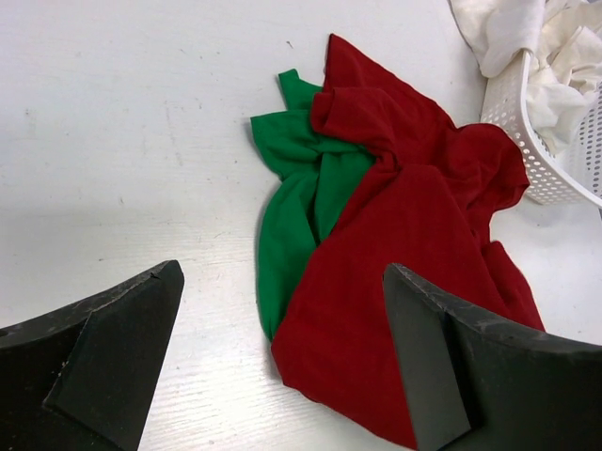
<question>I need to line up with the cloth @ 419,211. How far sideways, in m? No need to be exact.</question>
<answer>0.12 m right.</answer>
